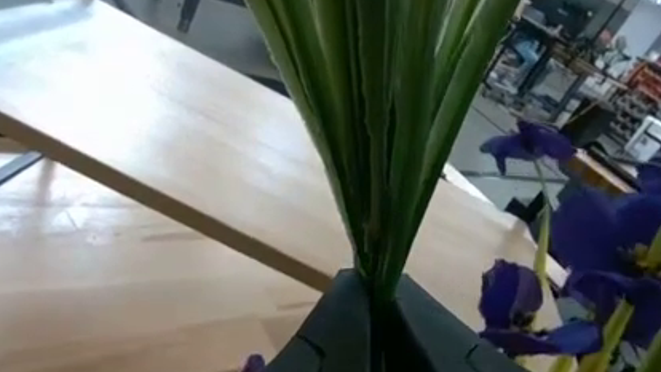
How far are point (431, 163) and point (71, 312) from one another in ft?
1.072

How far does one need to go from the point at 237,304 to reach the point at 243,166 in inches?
6.52

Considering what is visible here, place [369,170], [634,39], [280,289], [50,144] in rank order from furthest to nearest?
1. [634,39]
2. [280,289]
3. [50,144]
4. [369,170]

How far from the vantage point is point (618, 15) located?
403.4 cm

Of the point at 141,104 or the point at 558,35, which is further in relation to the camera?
the point at 558,35

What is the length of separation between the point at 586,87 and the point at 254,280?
4.512 meters

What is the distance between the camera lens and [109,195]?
1.506ft

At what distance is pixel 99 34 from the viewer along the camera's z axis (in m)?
0.354

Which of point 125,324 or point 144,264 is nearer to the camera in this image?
point 125,324

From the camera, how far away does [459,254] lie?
365mm

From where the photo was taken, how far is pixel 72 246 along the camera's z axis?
39.2 cm

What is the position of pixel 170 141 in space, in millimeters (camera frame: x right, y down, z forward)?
(-88, -24, 283)

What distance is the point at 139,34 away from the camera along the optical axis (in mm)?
387

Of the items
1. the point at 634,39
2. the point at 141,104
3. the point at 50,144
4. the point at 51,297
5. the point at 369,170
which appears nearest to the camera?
the point at 369,170

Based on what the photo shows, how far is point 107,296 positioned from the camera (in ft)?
1.207

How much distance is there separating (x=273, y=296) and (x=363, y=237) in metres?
0.365

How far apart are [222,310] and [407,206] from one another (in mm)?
340

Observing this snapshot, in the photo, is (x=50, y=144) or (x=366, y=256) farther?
(x=50, y=144)

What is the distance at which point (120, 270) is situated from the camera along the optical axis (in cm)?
39.4

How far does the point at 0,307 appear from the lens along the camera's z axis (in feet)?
1.060

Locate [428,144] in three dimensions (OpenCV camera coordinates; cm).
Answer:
(1.8, -0.7, 9.4)

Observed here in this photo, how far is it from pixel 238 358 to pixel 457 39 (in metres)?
0.335

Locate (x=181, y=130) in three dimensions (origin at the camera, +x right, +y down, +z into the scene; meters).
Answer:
(-0.086, -0.032, 0.299)
